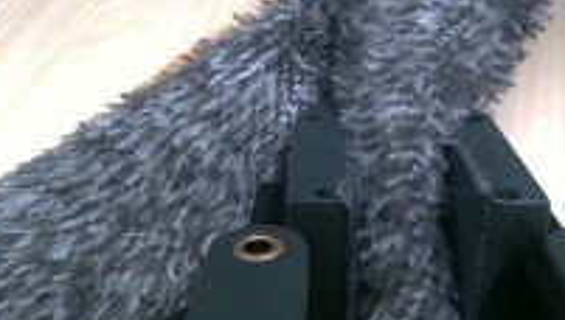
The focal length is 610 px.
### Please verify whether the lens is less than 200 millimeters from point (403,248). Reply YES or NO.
YES

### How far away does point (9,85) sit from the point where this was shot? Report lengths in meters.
The camera is 0.288 meters from point (9,85).

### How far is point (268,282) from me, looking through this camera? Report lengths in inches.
It's 2.6 inches away.

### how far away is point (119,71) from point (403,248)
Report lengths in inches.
Around 9.3 inches.

